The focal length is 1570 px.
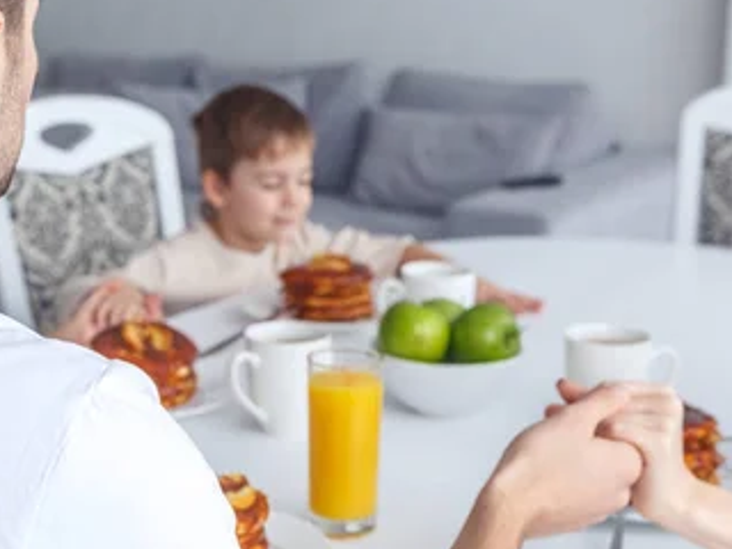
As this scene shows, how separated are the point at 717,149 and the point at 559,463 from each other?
189cm

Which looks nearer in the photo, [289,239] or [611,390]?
[611,390]

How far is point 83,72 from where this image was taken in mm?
5372

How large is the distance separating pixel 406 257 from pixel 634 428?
46.0 inches

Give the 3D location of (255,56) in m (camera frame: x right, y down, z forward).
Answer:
(-0.37, -0.74, 5.26)

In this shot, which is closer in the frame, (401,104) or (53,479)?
(53,479)

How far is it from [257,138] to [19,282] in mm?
447

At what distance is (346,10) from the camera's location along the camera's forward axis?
199 inches

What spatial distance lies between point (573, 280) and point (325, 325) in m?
0.50

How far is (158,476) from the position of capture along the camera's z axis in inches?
28.8

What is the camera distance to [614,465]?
49.0 inches

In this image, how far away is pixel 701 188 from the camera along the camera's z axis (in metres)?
3.00

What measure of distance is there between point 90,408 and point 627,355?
3.23 ft

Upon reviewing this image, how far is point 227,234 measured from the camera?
2537 mm

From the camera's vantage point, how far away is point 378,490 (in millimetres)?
1435

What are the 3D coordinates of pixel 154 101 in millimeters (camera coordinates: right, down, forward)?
(-669, -547, 4923)

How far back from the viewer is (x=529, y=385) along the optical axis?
1.77m

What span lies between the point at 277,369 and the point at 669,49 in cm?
317

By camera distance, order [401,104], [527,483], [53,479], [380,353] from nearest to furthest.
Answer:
[53,479], [527,483], [380,353], [401,104]

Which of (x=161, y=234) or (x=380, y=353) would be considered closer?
(x=380, y=353)

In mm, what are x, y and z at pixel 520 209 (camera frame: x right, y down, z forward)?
(373, -158, 3822)

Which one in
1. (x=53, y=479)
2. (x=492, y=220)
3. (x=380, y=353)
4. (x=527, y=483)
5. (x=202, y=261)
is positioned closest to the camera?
(x=53, y=479)

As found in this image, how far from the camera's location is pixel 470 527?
112 centimetres
